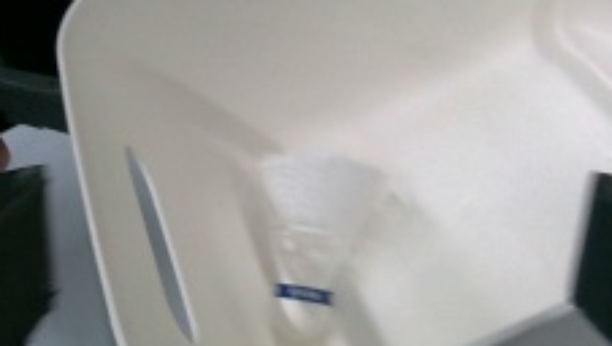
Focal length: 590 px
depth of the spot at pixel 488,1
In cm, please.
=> 31.3 centimeters
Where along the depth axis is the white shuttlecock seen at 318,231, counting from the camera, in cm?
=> 30.0 centimeters
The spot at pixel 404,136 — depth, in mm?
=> 323 millimeters
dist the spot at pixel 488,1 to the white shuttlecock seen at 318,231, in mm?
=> 150 millimeters
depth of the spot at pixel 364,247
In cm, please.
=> 29.5 centimeters
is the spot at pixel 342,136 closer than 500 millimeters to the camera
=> yes
